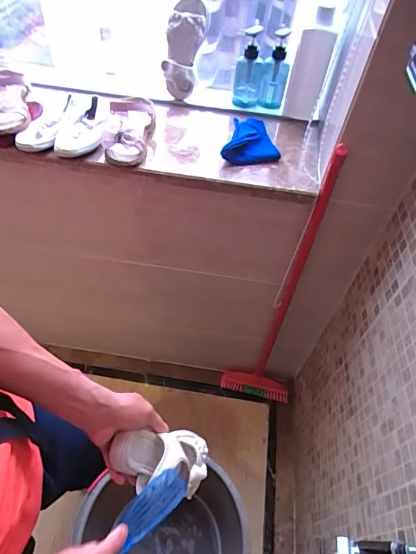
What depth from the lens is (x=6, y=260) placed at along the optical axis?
1.035m

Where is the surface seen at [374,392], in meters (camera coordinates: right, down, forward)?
(0.324, 0.224, 0.736)

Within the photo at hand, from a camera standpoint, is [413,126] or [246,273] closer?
[413,126]

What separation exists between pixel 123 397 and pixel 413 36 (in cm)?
59.3

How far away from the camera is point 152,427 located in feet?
1.778

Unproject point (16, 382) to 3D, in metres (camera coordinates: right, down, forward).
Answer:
(-0.219, 0.121, 0.433)

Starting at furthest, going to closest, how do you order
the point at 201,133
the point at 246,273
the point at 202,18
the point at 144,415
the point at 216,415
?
1. the point at 216,415
2. the point at 246,273
3. the point at 201,133
4. the point at 202,18
5. the point at 144,415

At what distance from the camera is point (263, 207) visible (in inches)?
30.75

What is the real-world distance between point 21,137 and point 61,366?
500 millimetres

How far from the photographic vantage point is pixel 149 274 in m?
1.046

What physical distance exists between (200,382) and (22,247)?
2.514ft

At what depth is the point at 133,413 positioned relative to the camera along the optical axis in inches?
20.01

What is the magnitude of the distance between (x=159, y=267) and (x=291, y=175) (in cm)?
42.3

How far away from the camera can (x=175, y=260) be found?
985mm

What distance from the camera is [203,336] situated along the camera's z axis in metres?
1.243

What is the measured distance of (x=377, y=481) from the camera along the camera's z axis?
2.210ft

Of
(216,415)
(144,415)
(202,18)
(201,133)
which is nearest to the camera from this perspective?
(144,415)

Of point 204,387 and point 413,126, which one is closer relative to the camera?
point 413,126

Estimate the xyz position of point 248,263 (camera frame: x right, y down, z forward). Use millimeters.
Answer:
(101, -35, 945)

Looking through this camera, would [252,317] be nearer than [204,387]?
Yes

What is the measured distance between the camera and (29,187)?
83.8 centimetres

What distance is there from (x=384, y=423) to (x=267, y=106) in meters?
0.720

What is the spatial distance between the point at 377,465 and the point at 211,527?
0.330m
